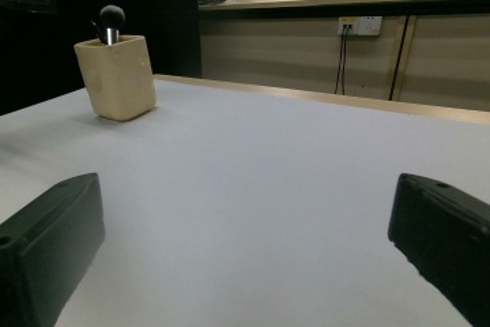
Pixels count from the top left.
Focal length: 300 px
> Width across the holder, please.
9.4 centimeters
